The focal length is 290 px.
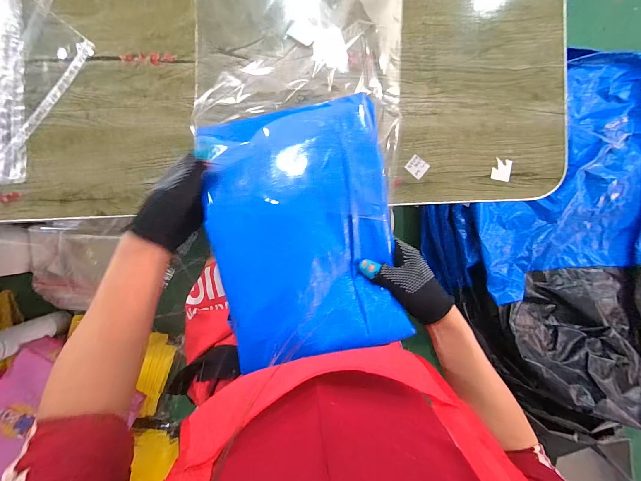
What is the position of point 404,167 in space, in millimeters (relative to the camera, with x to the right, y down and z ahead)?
(126, -111, 430)

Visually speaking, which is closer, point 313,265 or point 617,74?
point 313,265

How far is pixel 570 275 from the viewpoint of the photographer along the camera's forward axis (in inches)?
31.12

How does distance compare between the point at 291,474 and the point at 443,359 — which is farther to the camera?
the point at 443,359

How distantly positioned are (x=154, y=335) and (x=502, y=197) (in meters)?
0.884

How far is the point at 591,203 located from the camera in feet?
2.652

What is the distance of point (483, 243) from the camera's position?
73.1 cm

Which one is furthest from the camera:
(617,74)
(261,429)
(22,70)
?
(617,74)

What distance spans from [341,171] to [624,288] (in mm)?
999

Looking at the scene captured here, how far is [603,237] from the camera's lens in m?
0.837

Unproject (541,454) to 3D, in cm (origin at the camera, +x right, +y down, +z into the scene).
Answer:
(25.3, 24.5, 32.7)

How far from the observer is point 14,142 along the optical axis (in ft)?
1.269

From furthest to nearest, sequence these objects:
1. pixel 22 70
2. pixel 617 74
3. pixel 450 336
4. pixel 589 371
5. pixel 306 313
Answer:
pixel 617 74 > pixel 589 371 > pixel 22 70 > pixel 450 336 > pixel 306 313

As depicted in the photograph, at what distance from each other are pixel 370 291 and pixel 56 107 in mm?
496

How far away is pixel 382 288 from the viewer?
35.8 centimetres

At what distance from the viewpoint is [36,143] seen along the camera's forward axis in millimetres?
391

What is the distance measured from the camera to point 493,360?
74.2 centimetres

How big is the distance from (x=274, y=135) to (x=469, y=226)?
0.613m

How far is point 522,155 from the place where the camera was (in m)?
0.442

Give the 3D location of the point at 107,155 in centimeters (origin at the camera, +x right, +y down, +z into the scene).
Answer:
(-29.5, -11.7, 39.5)

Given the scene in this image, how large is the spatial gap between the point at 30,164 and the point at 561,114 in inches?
30.68

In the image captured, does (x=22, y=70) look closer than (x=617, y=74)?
Yes

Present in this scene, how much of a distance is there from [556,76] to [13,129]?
79.0 cm
